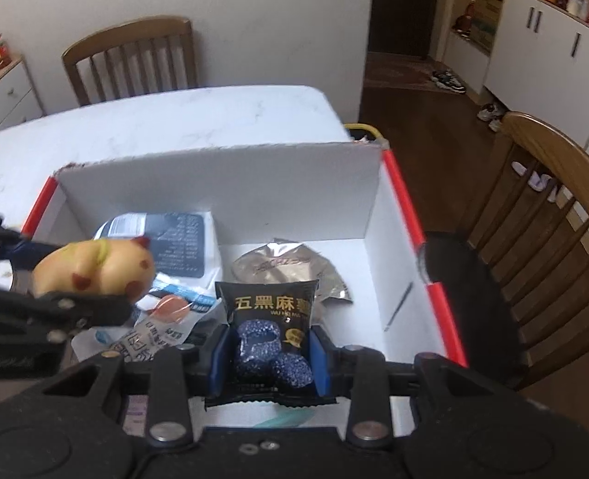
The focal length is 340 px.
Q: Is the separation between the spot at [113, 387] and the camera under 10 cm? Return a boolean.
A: true
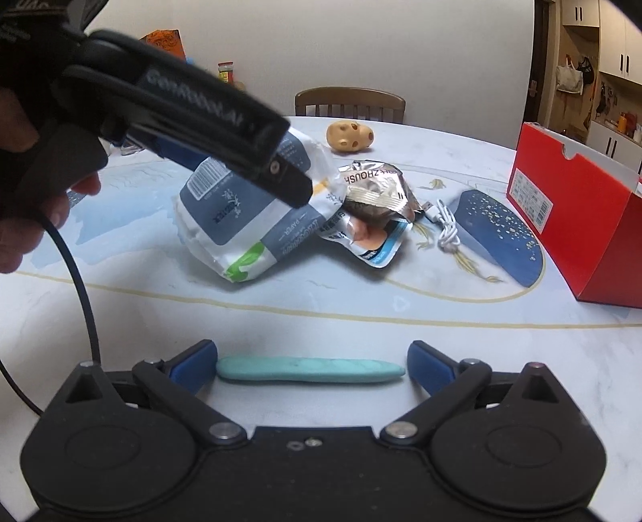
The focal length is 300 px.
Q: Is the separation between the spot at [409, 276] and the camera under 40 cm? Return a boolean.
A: true
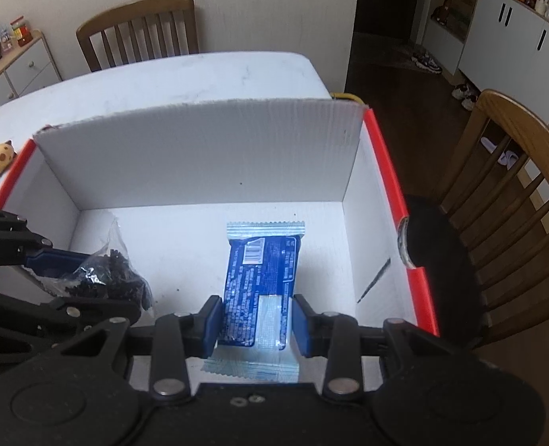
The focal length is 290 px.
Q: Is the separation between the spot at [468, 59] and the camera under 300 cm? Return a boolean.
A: true
